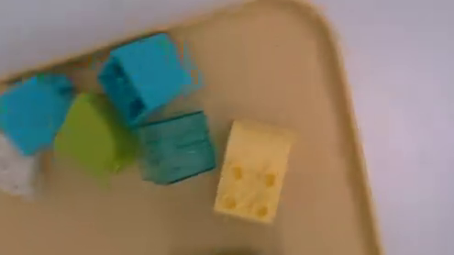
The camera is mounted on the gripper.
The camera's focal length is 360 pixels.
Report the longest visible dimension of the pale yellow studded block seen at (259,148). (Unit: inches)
It comes to about 2.0 in.
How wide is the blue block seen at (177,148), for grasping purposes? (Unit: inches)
The blue block seen at (177,148): about 1.4 in.
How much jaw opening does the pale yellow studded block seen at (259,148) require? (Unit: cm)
Close to 3.2 cm.
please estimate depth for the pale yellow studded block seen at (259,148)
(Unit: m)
Depth: 0.184 m.
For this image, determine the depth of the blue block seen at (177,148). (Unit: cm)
The camera is 18.9 cm from the blue block seen at (177,148).
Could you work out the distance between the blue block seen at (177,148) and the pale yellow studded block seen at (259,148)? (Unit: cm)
~4.3 cm
